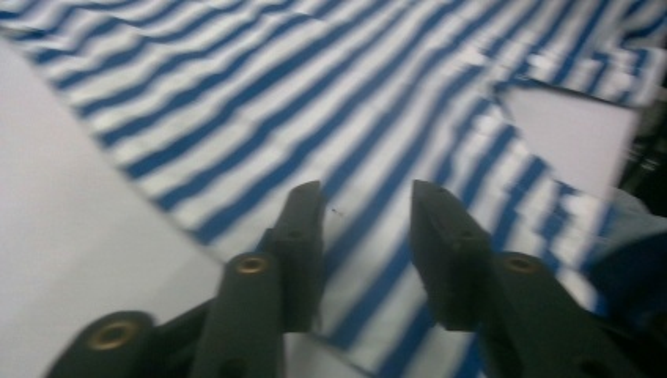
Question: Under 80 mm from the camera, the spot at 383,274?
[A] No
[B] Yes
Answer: [A] No

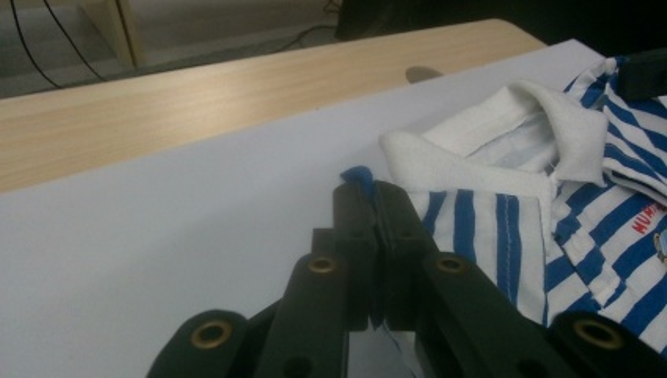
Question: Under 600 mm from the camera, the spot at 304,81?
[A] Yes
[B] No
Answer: [A] Yes

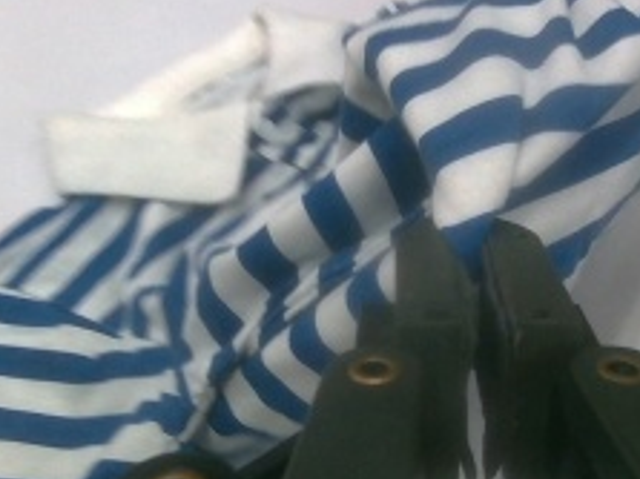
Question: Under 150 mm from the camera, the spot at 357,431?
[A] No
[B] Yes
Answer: [B] Yes

